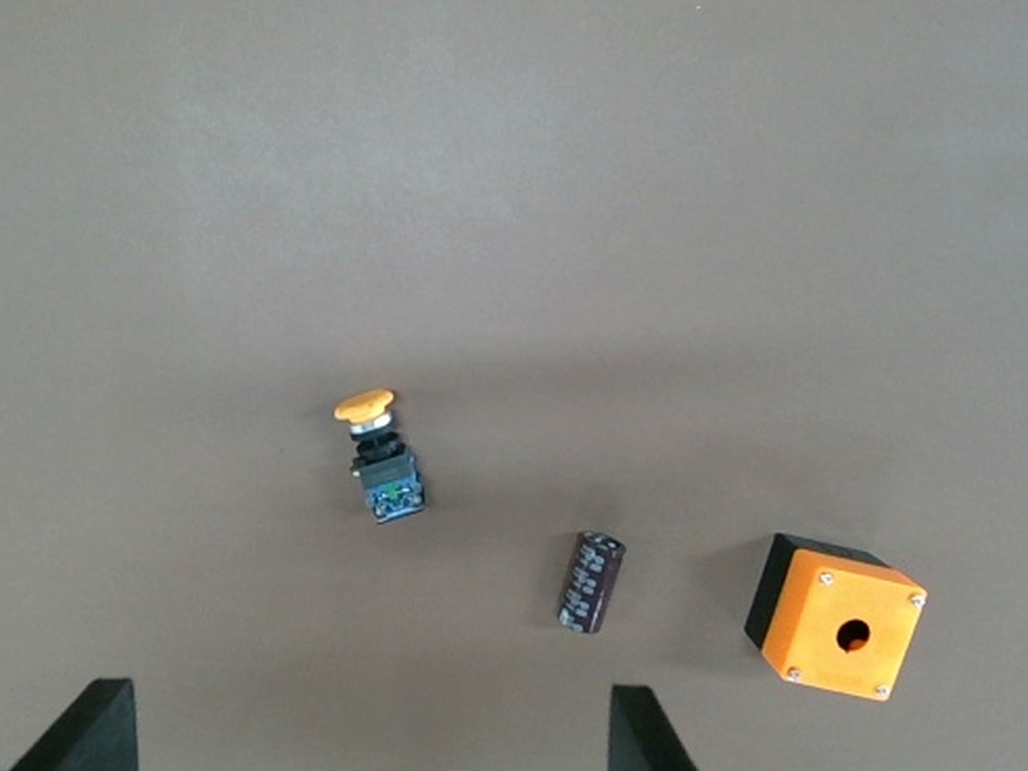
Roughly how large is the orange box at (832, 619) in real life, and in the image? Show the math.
Physical span: about 9.1 cm
Edge pixels: (809, 687), (856, 553)
Span in the image = sqrt((856 - 809)^2 + (687 - 553)^2) = 142 px
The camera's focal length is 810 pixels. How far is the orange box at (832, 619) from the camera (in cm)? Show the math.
Depth = focal length * physical span / span in the image = 810 * 9.1 / 142 = 51.9 cm
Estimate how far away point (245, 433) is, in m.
0.53
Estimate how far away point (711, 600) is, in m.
0.56
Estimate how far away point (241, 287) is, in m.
0.52
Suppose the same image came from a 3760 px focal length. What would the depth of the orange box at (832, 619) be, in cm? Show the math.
Depth = focal length * physical span / span in the image = 3760 * 9.1 / 142 = 241.0 cm
